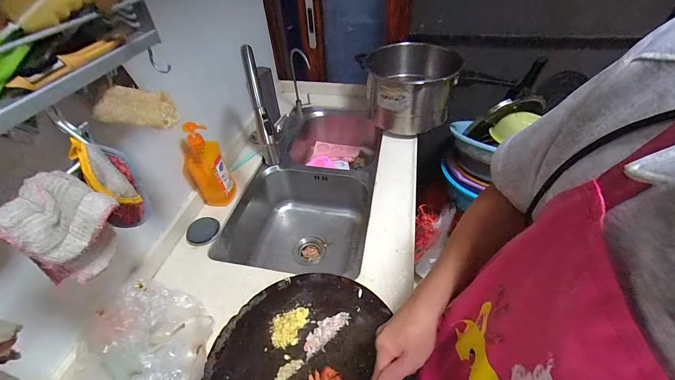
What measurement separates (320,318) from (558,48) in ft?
3.781

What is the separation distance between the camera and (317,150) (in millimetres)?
1291

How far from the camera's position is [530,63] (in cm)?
101.3

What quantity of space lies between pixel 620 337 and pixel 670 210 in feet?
0.248

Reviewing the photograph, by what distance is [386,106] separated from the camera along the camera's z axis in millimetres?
943

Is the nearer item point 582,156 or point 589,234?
point 589,234

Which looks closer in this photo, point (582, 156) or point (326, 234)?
point (582, 156)

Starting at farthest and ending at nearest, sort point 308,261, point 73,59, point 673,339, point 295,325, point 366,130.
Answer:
point 366,130
point 308,261
point 295,325
point 73,59
point 673,339

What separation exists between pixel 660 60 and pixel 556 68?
1011mm

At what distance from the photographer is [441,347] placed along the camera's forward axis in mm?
424

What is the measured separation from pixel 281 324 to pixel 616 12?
1350 mm

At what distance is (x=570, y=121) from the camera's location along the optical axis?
0.866 ft

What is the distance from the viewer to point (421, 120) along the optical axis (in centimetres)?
95.6

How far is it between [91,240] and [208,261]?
36.3 centimetres

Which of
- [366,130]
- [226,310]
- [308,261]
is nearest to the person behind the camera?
[226,310]

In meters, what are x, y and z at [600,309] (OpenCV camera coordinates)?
(0.161, 0.073, 0.175)

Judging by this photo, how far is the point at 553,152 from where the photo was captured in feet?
0.912

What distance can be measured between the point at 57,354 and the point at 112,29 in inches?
22.75

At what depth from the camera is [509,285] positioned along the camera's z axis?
0.284 m

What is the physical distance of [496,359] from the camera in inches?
11.25

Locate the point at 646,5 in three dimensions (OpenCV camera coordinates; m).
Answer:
(0.977, -0.583, 0.902)

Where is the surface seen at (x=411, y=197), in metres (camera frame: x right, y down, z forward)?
(0.212, 0.020, 0.820)

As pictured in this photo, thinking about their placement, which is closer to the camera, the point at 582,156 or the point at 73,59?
the point at 582,156
